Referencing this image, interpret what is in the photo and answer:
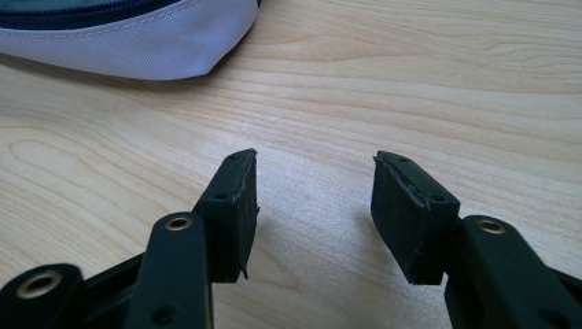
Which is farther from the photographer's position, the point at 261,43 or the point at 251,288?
the point at 261,43

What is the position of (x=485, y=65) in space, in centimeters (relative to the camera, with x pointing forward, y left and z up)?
(15.4, -10.1, 5.2)

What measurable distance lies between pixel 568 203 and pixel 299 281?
10.5 centimetres

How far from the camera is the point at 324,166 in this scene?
127 mm

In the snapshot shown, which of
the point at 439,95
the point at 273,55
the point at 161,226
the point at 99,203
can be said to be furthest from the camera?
the point at 273,55

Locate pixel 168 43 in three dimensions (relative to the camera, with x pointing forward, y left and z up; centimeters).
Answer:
(12.8, 5.3, 5.2)

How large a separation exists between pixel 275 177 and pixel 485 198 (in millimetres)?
83

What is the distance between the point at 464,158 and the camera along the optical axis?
12.5 centimetres

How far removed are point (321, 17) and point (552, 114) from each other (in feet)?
0.431

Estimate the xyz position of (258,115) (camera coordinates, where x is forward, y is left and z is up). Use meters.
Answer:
(0.144, 0.015, 0.023)

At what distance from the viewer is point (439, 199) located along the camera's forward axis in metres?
0.070

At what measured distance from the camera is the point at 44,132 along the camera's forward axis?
0.479ft

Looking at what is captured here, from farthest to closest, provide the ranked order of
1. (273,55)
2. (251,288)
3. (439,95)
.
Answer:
(273,55) > (439,95) > (251,288)

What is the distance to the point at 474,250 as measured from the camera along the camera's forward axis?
6.0cm

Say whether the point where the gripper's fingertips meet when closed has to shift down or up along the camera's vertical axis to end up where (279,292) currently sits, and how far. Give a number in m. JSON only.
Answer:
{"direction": "down", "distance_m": 0.037}

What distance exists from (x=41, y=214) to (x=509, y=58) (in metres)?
0.234

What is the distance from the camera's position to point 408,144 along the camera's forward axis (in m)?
0.130

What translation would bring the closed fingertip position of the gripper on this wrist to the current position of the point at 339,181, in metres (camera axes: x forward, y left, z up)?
(0.010, -0.011, -0.001)

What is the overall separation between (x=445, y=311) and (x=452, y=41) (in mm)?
142

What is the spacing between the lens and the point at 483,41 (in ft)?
0.539

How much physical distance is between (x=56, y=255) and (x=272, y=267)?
0.270 feet

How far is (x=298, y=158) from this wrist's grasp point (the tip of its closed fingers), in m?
0.020

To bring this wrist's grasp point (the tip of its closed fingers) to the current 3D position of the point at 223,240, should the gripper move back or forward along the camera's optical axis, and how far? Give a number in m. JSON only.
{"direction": "back", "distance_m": 0.040}

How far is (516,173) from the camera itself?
12.0 centimetres

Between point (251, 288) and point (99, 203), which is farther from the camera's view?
point (99, 203)

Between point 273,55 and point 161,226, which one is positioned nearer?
point 161,226

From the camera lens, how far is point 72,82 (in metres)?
0.165
